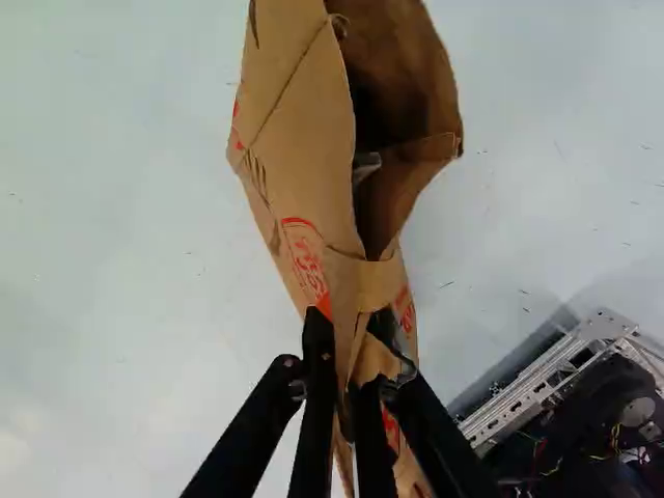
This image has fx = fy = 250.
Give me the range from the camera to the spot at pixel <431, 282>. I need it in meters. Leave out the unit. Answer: 0.439
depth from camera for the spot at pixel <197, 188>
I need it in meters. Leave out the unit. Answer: 0.389
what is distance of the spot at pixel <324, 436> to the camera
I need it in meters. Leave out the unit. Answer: 0.093
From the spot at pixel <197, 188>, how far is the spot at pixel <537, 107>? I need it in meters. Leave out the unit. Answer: 0.526
